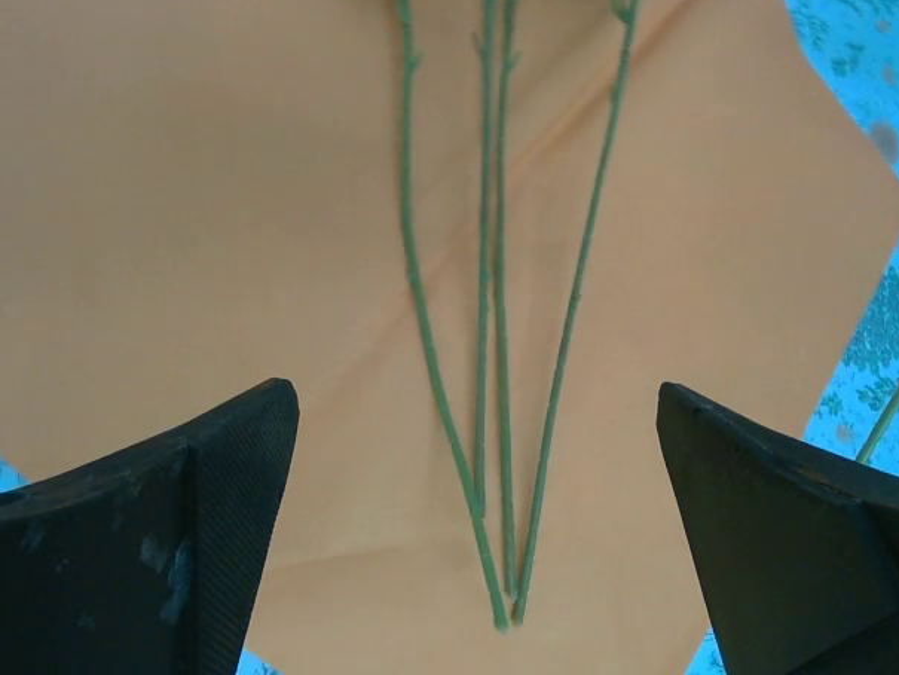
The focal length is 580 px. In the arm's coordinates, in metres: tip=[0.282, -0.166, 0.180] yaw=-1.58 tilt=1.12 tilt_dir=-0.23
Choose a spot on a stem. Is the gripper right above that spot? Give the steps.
Stem: at (480, 530)
Spot straight below the gripper: (347, 416)
Gap right in the picture ≈ 0.076 m
Gap up in the picture ≈ -0.059 m
Picture right, in the arm's axes = (cos(yaw), sin(yaw)) = (cos(-1.58), sin(-1.58)) = (-0.009, -1.000)
Picture up, in the arm's axes = (-sin(yaw), cos(yaw)) = (1.000, -0.009)
Move = gap right · picture right + gap up · picture up = 0.076 · (-0.009, -1.000) + (-0.059) · (1.000, -0.009) = (-0.060, -0.075) m
Target = tip + move = (0.282, -0.166) + (-0.060, -0.075) = (0.222, -0.241) m
Length of the move = √((-0.060)² + (-0.075)²) = 0.096 m
Lined up (within 0.02 m)? 0.096 ≥ 0.02, so no
